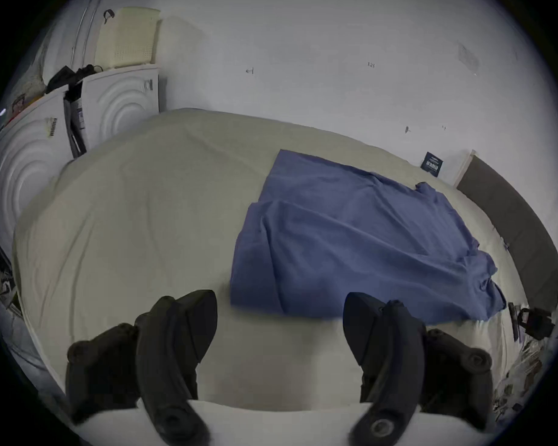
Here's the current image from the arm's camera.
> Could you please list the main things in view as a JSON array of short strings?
["bed", "piece of fabric", "headboard", "white appliance-like objects", "two gripper fingers"]
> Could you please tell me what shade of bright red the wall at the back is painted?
It isn't red; it's whitish.
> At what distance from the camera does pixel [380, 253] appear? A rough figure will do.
Looks like 21 cm.
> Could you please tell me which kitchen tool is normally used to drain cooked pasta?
A colander
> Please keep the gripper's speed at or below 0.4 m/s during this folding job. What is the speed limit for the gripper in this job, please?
0.4 m/s
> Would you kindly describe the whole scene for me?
A blue garment-like piece of fabric lies partly folded on a bed with a cream-coloured sheet, against a pale wall. A grey headboard is on the right, and white objects that look like appliances stand on the left. Two dark gripper fingers reach in from the bottom of the view.
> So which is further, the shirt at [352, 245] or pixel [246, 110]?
Farther: pixel [246, 110]
